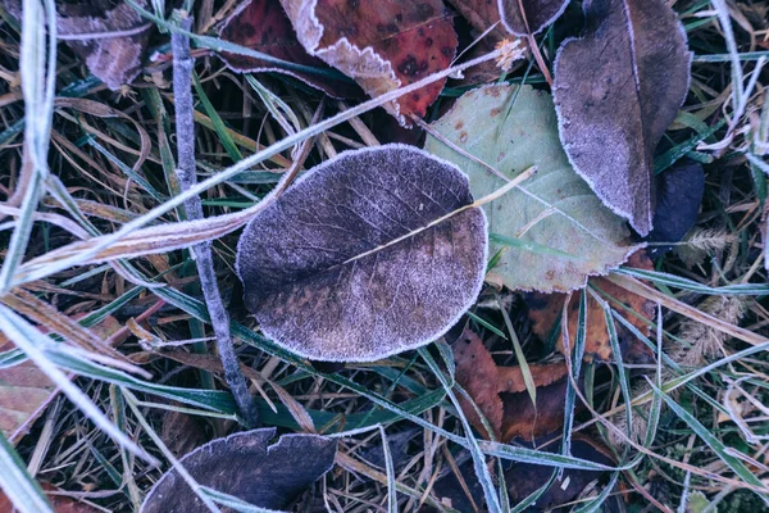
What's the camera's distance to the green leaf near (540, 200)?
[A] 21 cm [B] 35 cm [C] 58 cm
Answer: A
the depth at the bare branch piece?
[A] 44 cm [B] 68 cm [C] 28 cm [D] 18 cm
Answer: D
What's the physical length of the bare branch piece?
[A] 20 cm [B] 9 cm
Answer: B
